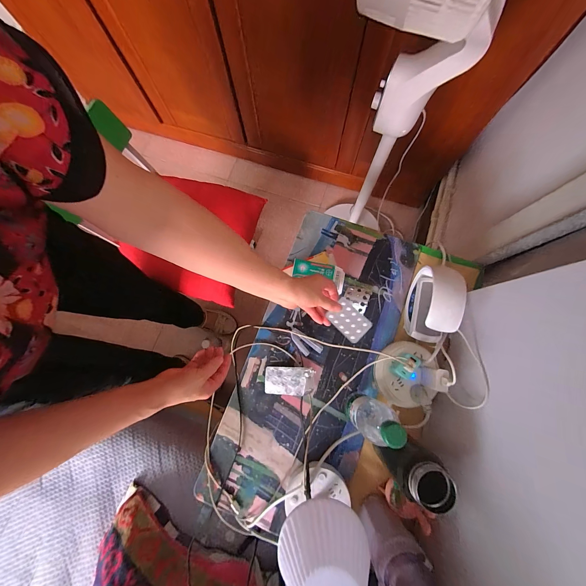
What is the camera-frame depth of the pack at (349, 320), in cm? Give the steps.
Edges: (338, 301), (368, 330)
Real size across the line of sight ~ 8.6 cm
Apparent size = sqrt((368 - 338)**2 + (330 - 301)**2) = 42 px
Focal length ~ 250 px
Depth = focal length * real size / apparent size = 250 * 8.6 / 42 = 51.2 cm
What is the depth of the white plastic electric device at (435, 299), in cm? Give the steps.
Edges: (436, 265), (436, 342)
Real size across the line of sight ~ 15.9 cm
Apparent size = 342 - 265 = 77 px
Depth = focal length * real size / apparent size = 250 * 15.9 / 77 = 51.6 cm
